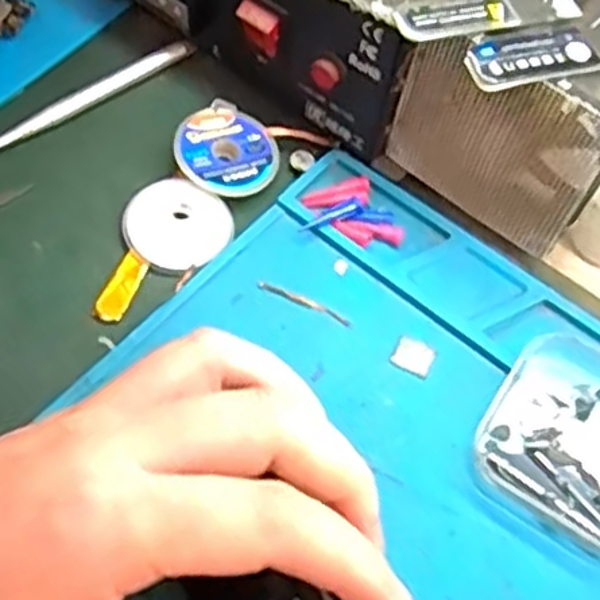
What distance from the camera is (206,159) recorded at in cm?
35.8

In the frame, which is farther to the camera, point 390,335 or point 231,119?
point 231,119

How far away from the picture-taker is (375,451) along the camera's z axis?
31.4cm

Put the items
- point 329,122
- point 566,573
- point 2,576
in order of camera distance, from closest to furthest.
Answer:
point 2,576
point 566,573
point 329,122

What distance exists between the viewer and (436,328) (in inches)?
13.39

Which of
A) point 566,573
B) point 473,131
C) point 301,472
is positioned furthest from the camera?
point 473,131

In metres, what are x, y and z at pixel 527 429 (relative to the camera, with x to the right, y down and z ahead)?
(0.081, 0.046, 0.317)

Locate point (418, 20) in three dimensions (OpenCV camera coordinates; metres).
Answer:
(0.041, -0.097, 0.293)

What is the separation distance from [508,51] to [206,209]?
13.5 cm

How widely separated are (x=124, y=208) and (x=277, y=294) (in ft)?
0.247

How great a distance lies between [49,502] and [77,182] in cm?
19.7

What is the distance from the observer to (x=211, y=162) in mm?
358

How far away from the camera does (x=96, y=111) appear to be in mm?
382

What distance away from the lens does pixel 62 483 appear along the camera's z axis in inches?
7.88

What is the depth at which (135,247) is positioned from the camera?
34.4cm

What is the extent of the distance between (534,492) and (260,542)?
0.454ft

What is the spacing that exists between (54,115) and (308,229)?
0.425 ft

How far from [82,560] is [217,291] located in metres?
0.160

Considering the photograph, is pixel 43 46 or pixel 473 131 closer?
pixel 473 131

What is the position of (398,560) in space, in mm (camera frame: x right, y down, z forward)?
(32, 85, 293)

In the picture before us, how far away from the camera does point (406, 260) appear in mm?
352

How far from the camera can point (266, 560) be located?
20.3 centimetres

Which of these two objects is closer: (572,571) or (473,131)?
(572,571)
